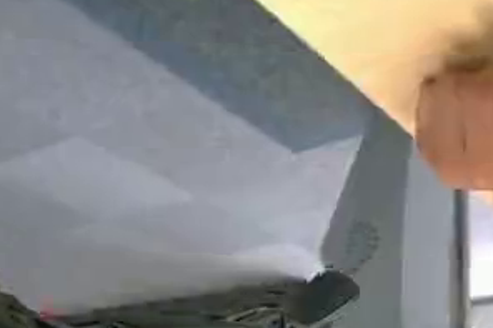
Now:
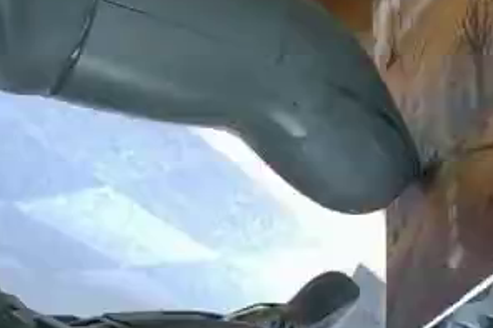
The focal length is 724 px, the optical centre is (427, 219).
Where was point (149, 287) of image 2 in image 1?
[133, 239]
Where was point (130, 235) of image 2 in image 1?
[108, 187]
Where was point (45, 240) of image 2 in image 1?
[21, 204]
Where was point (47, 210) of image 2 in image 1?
[19, 172]
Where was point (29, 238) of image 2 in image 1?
[4, 204]
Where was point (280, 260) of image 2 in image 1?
[263, 194]
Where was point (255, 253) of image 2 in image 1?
[237, 190]
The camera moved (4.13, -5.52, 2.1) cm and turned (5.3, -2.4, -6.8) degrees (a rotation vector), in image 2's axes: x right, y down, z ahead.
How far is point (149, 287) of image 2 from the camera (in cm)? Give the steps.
Match in image 1: (133, 239)
Lens distortion: small
Without the rotation = (133, 239) rotated by (-5.3, 2.4, 6.8) degrees = (162, 272)
Disparity in y = 272 - 287 = -15 px
Pixels from centre = 272 - 219 = 53 px
Depth = (focal length × move down - pixels from centre × move ahead) / disparity = (724 × (-5.52) - 53 × 2.1) / (-15) = (-3996.48 - 111.3) / (-15) = -4107.78 / (-15) = 273.9 cm
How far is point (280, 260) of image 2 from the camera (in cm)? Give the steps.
Match in image 1: (263, 194)
Lens distortion: small
Without the rotation = (263, 194) rotated by (-5.3, 2.4, 6.8) degrees = (295, 243)
Disparity in y = 243 - 260 = -17 px
Pixels from centre = 243 - 219 = 24 px
Depth = (focal length × move down - pixels from centre × move ahead) / disparity = (724 × (-5.52) - 24 × 2.1) / (-17) = (-3996.48 - 50.4) / (-17) = -4046.88 / (-17) = 238.1 cm
